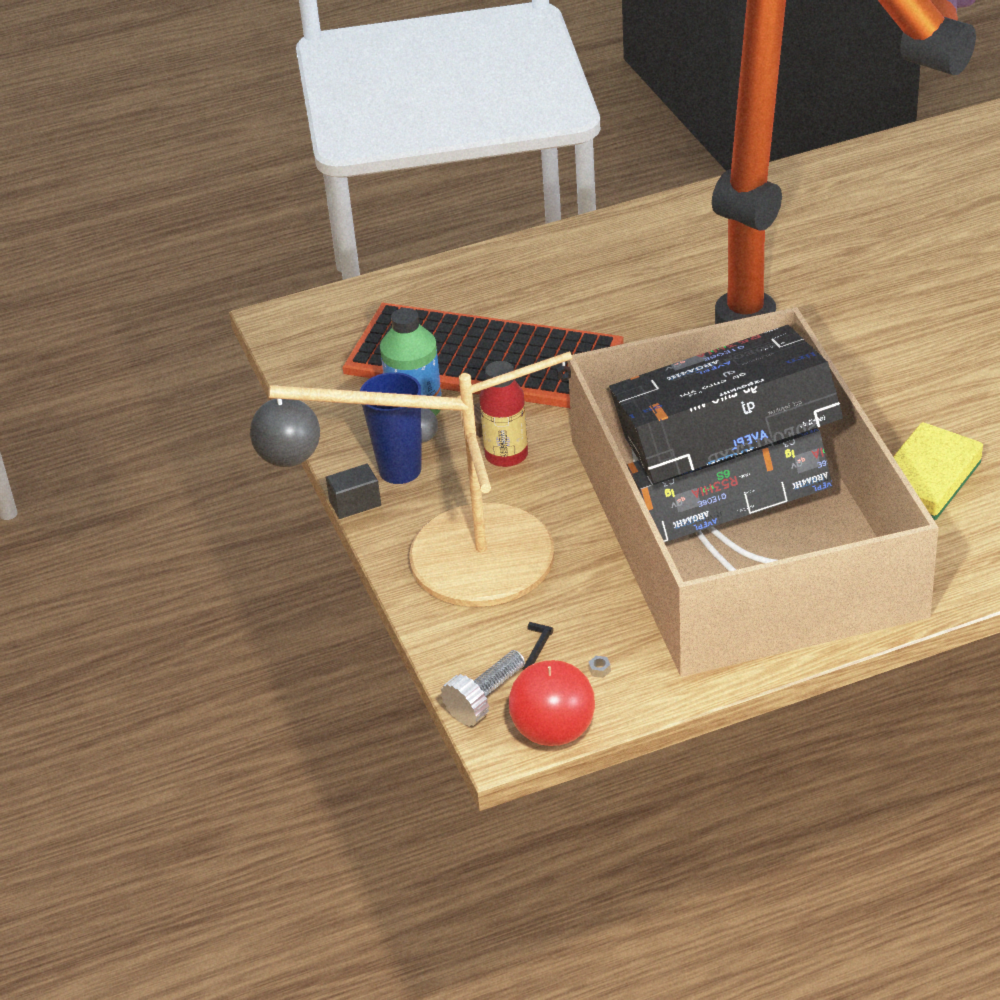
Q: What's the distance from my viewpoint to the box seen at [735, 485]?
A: 2.2 metres
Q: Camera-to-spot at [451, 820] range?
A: 2.8 metres
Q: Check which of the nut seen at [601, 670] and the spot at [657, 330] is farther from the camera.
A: the spot at [657, 330]
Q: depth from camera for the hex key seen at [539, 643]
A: 2.1 metres
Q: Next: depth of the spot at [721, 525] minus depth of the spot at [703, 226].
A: -0.4 metres
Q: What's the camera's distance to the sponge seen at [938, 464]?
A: 2.3 metres
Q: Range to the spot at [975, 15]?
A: 4.3 metres
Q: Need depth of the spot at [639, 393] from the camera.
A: 2.2 metres
